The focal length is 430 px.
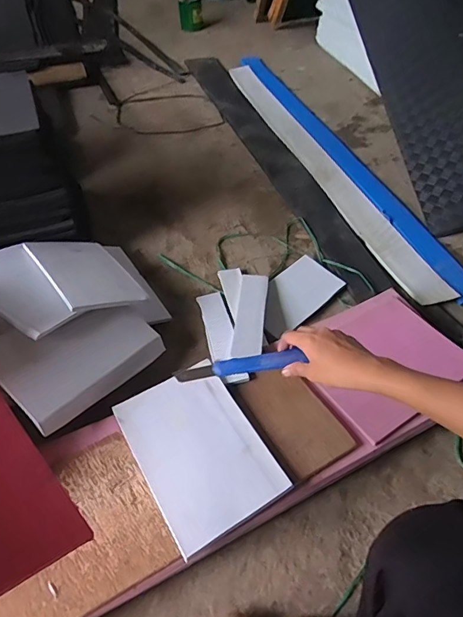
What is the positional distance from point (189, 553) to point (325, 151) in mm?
1160

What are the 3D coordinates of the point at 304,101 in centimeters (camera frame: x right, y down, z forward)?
(27.2, -77.1, 162.9)

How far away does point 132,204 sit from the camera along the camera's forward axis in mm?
1272

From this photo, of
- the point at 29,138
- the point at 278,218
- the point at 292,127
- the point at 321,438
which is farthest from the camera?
the point at 292,127

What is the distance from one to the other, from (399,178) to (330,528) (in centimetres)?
100.5

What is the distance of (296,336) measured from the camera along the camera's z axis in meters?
0.51

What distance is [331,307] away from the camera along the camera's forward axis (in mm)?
983

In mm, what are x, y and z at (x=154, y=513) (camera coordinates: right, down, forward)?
(-112, 300, 631)

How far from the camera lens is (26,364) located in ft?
2.41

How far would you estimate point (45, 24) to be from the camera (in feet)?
6.74

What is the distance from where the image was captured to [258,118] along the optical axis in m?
1.51

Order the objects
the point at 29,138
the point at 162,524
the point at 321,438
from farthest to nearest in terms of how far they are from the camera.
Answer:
the point at 29,138 > the point at 321,438 > the point at 162,524

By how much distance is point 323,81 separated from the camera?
167.9 cm

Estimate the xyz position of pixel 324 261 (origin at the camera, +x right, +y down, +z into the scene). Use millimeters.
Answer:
(224, -113, 1049)

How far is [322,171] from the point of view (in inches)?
49.87

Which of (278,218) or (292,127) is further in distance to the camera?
(292,127)

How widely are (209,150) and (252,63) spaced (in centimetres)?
63.8

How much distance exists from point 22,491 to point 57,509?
0.04m

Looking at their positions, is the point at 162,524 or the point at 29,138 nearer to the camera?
the point at 162,524

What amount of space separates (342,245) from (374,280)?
5.55 inches

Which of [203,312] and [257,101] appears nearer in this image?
[203,312]

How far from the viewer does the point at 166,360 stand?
2.921 ft

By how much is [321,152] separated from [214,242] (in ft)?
1.62
